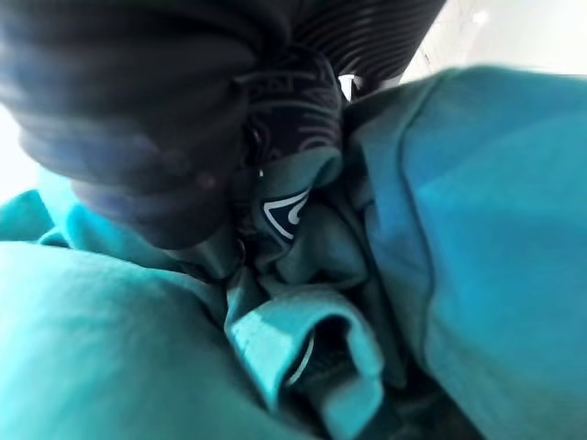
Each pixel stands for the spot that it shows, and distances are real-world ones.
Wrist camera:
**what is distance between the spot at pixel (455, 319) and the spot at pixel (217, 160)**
2.6 inches

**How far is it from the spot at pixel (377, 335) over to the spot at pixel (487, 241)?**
The distance is about 1.4 inches.

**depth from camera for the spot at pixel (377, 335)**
Roughly 3.0 inches.

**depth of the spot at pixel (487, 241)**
The camera is 2.7 inches from the spot at pixel (487, 241).

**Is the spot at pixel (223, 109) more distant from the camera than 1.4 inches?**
Yes.

